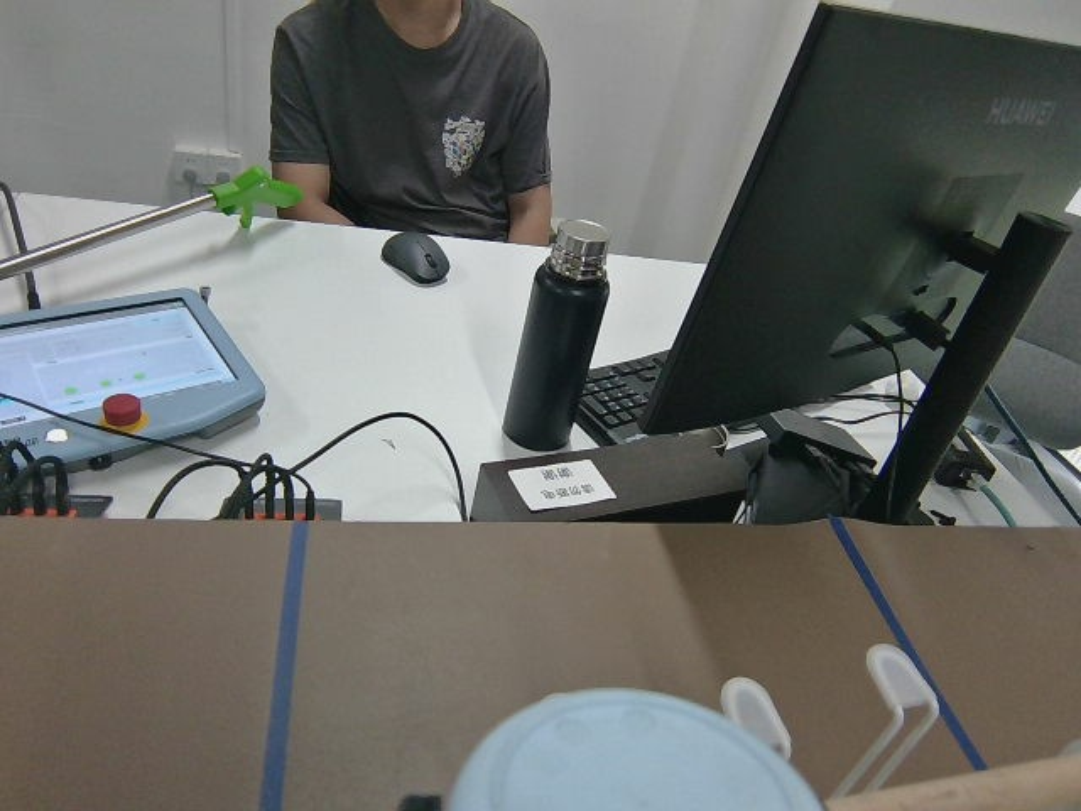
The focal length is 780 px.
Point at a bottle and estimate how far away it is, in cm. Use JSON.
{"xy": [568, 296], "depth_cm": 68.3}
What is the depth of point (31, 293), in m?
0.799
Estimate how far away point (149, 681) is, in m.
0.401
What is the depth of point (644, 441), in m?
0.716
